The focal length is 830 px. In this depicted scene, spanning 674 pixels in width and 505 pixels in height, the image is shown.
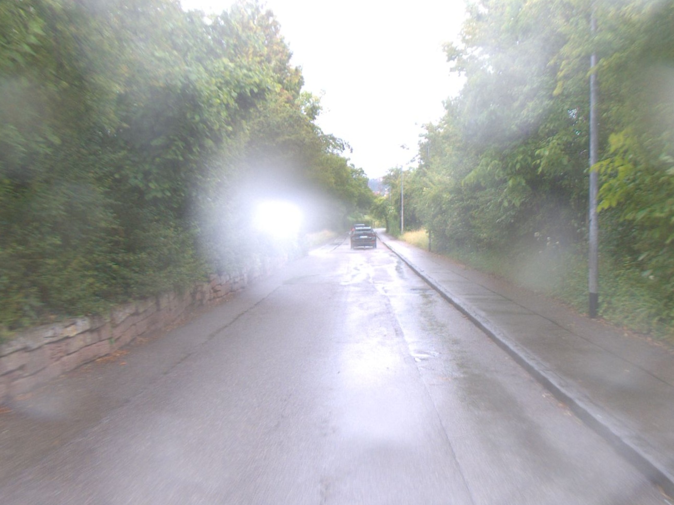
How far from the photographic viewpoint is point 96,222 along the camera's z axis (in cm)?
1026

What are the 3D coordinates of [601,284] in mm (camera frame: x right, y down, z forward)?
(3951, 465, 12264)

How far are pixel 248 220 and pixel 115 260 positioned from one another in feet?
31.2

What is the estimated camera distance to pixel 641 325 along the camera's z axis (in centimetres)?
1065

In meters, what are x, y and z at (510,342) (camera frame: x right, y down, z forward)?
(2.19, 1.08, 10.43)

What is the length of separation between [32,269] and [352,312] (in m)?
8.10

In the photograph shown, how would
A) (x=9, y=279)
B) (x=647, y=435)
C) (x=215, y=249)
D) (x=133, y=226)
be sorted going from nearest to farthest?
(x=647, y=435), (x=9, y=279), (x=133, y=226), (x=215, y=249)

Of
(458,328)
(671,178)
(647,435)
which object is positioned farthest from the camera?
(458,328)

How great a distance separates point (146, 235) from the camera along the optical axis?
11.7m

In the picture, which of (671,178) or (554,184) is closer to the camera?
(671,178)

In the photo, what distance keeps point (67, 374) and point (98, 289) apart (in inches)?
51.9

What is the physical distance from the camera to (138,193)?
12637 mm

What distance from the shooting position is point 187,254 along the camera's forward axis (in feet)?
45.6

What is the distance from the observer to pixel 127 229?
444 inches

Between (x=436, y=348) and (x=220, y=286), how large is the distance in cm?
729

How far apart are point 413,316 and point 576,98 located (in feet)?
15.1

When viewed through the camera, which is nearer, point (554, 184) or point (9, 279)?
point (9, 279)

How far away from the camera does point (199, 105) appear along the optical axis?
34.9ft

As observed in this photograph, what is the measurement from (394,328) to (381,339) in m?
1.41

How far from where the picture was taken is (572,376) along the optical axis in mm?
8033

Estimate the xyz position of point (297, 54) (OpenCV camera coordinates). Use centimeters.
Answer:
(-144, -698, 3083)

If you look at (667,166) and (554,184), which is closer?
(667,166)

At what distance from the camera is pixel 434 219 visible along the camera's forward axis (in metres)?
37.2
